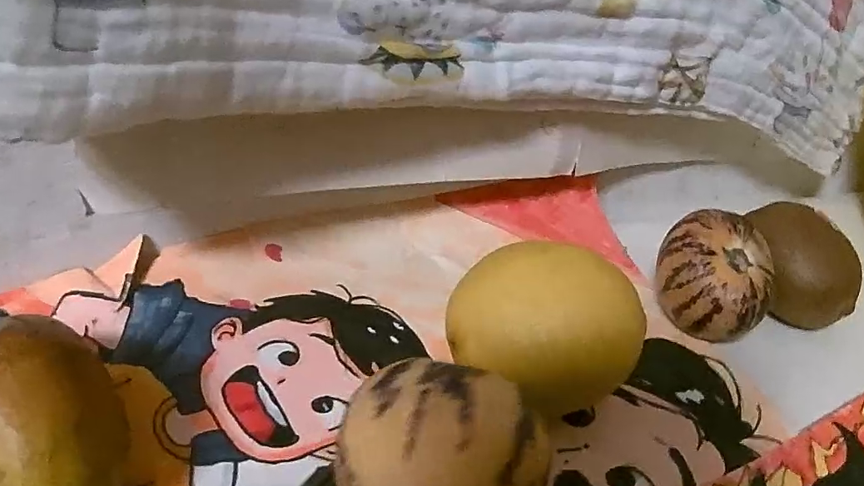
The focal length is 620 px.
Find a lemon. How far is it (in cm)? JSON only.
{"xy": [545, 323], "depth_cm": 17.1}
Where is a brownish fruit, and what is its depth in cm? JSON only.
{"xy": [38, 422], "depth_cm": 12.2}
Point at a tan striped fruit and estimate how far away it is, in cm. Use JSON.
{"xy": [442, 464], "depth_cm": 12.4}
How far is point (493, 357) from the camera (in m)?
0.17
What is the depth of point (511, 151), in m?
0.24
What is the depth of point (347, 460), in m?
0.13
